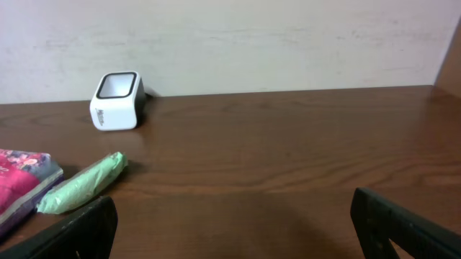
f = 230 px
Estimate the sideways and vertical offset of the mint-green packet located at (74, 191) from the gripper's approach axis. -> Left 192 mm, down 120 mm
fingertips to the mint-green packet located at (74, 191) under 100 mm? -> No
